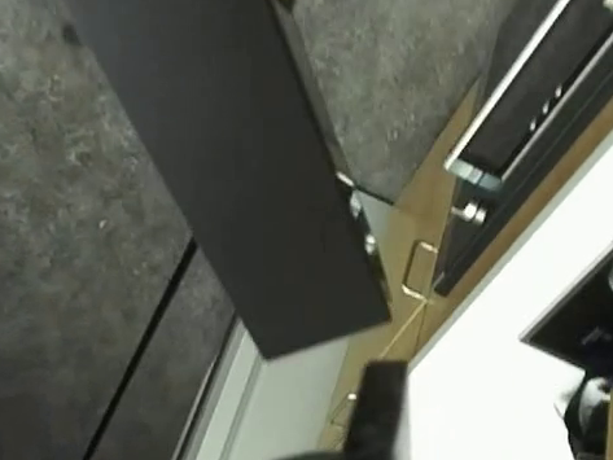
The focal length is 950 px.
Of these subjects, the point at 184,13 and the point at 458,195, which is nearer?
the point at 184,13

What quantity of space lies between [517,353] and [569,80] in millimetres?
332

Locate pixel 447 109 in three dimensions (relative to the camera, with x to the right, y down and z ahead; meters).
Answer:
(0.311, -0.265, 2.079)

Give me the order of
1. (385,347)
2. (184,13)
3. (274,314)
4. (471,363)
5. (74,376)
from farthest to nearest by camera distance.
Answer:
(74,376), (385,347), (471,363), (274,314), (184,13)

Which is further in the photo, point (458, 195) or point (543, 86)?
point (458, 195)

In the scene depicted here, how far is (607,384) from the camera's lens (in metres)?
1.072

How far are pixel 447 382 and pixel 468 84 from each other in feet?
3.229

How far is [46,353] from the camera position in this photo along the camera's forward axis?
11.692ft

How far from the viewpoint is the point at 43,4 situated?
2306 mm

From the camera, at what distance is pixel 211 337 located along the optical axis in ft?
10.063

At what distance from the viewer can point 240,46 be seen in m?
0.169

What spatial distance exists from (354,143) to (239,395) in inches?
25.93

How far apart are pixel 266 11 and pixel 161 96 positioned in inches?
0.98

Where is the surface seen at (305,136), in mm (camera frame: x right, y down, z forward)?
(0, -17, 181)

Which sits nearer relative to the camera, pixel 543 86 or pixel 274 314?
pixel 274 314

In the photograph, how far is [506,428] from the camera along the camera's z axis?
1.218m

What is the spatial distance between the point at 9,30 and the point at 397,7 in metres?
0.981

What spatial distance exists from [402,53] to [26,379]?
7.619 ft

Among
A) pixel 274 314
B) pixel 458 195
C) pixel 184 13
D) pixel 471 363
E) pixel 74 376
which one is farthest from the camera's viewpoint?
pixel 74 376

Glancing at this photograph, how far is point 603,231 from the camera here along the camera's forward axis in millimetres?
923

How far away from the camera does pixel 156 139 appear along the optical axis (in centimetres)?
18.1

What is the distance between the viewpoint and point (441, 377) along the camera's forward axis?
1.186 metres

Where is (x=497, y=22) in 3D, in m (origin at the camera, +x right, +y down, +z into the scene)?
(0.381, -0.415, 1.885)
